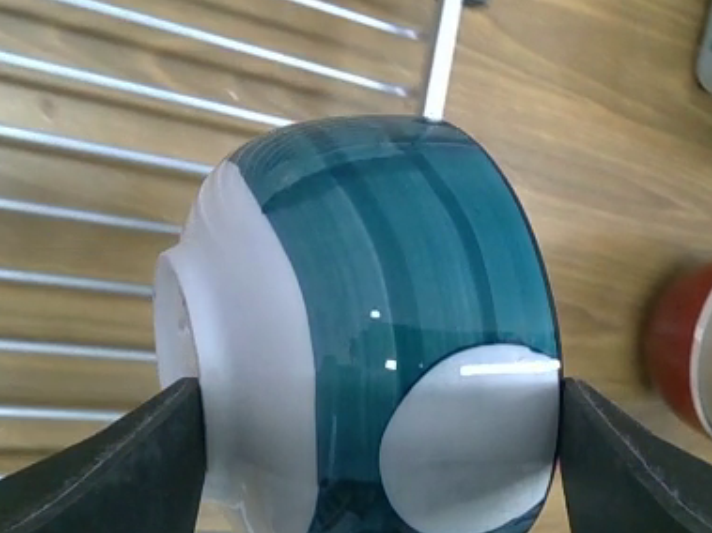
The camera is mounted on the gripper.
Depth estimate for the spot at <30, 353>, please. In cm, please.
Roughly 30.3 centimeters from the viewpoint.
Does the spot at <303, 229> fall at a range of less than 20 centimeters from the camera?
yes
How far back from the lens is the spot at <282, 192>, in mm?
It's roughly 137 millimeters from the lens.
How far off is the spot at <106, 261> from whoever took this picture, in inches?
12.2 inches, roughly.
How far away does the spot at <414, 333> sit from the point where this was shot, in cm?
Looks like 12.6 centimeters.
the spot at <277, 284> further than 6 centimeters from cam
yes
